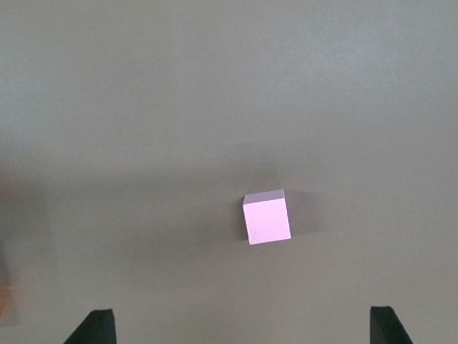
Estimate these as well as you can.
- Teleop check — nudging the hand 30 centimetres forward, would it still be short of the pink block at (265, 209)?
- yes
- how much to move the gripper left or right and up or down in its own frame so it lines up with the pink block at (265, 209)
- 0.6 centimetres right, then 6.4 centimetres down
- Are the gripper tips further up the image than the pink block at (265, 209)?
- no
